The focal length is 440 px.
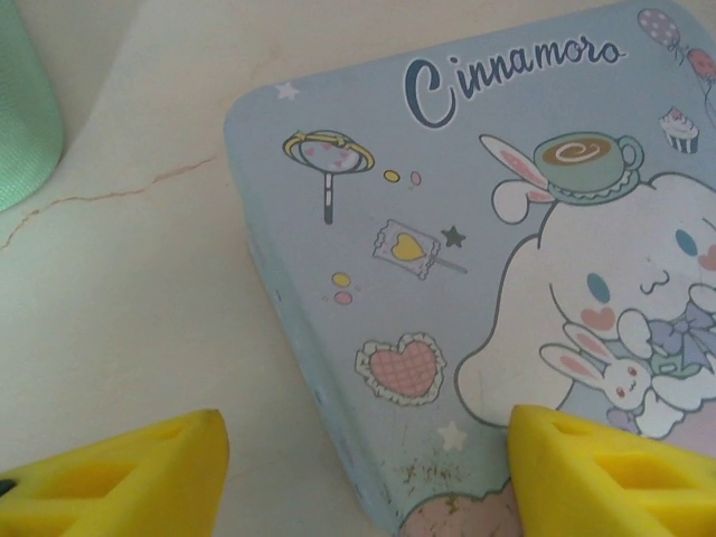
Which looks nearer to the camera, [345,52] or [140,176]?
[140,176]

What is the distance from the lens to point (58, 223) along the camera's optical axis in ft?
0.54

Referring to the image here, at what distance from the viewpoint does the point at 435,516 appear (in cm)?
8.6

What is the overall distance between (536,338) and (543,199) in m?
0.04

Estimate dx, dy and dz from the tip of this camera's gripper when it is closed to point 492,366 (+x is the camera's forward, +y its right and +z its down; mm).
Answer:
(4, 28, -13)

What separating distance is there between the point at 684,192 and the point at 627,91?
0.04 metres

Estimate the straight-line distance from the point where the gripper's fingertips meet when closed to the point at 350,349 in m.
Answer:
0.02

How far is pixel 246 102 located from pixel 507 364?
0.09 metres

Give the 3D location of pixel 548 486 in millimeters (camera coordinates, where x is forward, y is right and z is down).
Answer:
(75, 33, 37)

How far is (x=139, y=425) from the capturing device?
0.479ft

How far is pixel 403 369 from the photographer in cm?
9.4

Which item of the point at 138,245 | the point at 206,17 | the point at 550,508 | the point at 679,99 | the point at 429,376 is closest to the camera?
the point at 550,508

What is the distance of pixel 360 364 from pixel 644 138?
0.11 meters

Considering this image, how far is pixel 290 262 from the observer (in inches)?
3.84

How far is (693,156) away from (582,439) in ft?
0.34

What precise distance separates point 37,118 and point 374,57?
148 mm

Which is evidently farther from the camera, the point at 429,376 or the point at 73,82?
the point at 73,82

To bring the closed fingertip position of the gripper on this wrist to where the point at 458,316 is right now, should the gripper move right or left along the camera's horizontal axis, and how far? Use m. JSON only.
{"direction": "right", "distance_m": 0.021}

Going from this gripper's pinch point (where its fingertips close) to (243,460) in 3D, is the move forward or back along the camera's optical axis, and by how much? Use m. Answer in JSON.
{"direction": "forward", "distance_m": 0.055}

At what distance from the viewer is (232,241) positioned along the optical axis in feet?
0.57

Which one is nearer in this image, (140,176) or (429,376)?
(429,376)

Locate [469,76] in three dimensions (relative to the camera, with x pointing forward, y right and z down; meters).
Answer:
(0.125, 0.032, -0.055)

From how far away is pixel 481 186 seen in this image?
11.3cm

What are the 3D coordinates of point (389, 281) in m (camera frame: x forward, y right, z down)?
(0.100, 0.007, 0.003)

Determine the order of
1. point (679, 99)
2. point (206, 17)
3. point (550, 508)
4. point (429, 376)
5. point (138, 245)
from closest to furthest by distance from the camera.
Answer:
point (550, 508) → point (429, 376) → point (679, 99) → point (138, 245) → point (206, 17)

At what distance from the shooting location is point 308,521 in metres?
0.15

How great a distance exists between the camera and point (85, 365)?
14.9 cm
